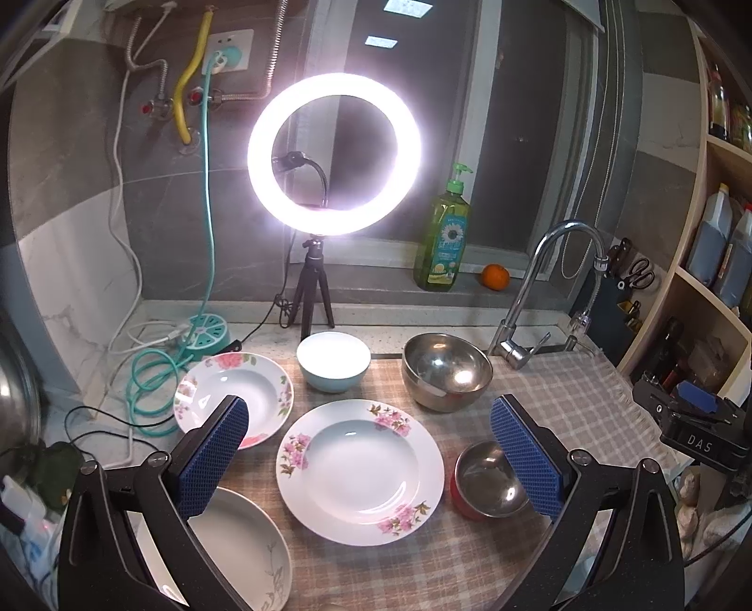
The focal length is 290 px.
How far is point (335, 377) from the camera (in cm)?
37.1
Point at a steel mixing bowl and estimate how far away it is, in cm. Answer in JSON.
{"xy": [445, 372], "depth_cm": 45.0}
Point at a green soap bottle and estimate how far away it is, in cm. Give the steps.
Location: (440, 253)
Endpoints: (428, 223), (466, 232)
Apparent size = sqrt((466 - 428)^2 + (232 - 223)^2) = 39 px
Physical size ≈ 7.9 cm
Distance = focal length * physical size / apparent size = 290 * 7.9 / 39 = 58.7 cm
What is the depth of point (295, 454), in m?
0.302
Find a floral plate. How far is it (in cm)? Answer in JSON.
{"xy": [358, 467], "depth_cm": 31.7}
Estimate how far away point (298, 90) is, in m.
0.281
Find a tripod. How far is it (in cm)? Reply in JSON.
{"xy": [311, 274], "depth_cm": 48.2}
